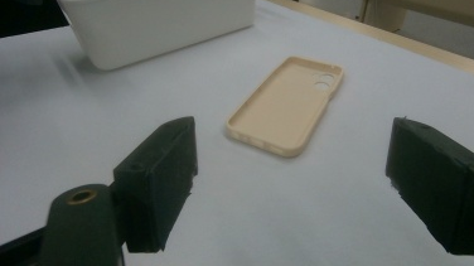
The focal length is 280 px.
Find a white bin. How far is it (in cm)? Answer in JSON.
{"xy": [141, 13], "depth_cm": 34.6}
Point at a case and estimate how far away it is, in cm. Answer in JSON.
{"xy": [271, 124], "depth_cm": 28.4}
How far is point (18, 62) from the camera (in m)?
0.38
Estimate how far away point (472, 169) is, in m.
0.07
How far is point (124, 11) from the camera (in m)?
0.33
